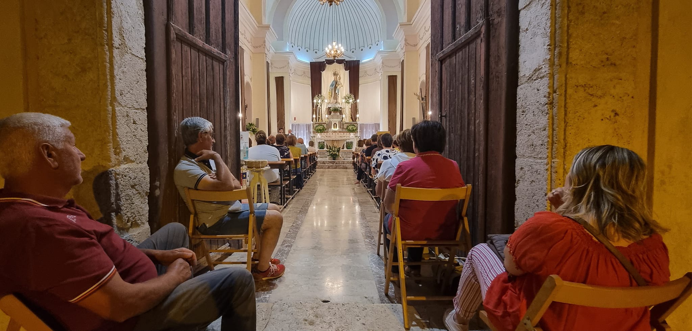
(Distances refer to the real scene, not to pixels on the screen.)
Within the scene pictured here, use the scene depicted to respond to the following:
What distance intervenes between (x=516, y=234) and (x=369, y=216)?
360 cm

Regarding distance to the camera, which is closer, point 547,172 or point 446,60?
point 547,172

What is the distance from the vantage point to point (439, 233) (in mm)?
2174

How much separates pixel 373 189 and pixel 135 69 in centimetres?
479

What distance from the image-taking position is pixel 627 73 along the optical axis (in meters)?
1.73

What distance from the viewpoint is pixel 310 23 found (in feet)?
53.5

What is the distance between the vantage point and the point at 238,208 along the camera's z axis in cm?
237

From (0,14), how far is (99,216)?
116 cm

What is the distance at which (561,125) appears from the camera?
1719 millimetres

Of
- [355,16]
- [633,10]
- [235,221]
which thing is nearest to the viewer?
[633,10]

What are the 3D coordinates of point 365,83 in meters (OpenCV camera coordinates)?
(0.97, -4.07, 16.59)

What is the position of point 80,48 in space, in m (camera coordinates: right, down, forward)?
(-1.38, -0.61, 1.73)

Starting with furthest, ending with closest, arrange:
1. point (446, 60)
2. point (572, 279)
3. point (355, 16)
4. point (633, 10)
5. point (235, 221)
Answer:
1. point (355, 16)
2. point (446, 60)
3. point (235, 221)
4. point (633, 10)
5. point (572, 279)

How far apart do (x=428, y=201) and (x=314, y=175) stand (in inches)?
325

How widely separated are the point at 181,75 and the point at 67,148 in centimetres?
146

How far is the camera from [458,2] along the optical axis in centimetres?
281

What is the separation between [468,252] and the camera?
6.20 ft

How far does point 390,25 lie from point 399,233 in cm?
1378

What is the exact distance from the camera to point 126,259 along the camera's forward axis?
120 centimetres

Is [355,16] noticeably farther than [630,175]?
Yes

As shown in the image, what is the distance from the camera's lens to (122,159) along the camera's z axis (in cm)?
183

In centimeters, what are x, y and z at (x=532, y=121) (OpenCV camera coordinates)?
(105, -25, 189)

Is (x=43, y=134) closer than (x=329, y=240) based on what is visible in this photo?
Yes
